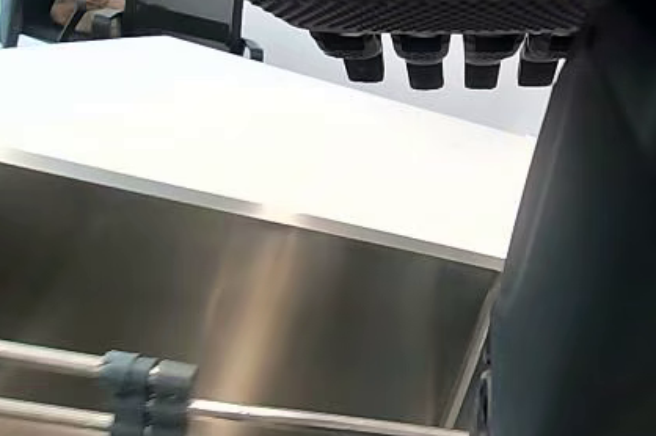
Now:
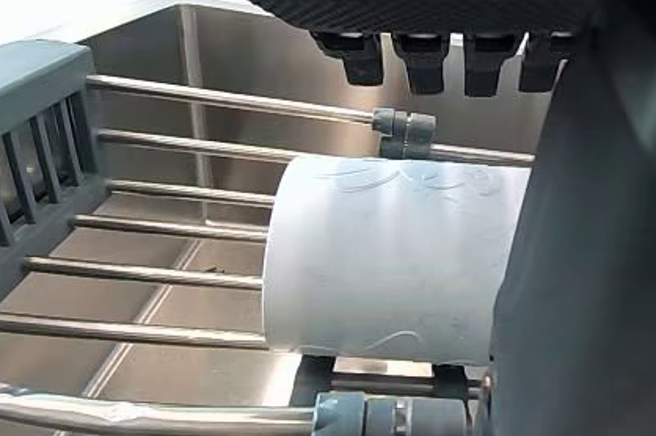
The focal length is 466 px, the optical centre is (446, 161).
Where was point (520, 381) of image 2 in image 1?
on the gripper
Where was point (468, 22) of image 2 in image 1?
on the gripper
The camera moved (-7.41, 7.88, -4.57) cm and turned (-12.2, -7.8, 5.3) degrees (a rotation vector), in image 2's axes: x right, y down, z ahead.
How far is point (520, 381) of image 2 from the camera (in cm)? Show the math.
Same point in image 1: it moves with the camera, so can't triangulate
Estimated depth ≈ 6.8 cm
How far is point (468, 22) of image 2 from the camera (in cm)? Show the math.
Same point in image 1: it moves with the camera, so can't triangulate
Estimated depth ≈ 7.1 cm
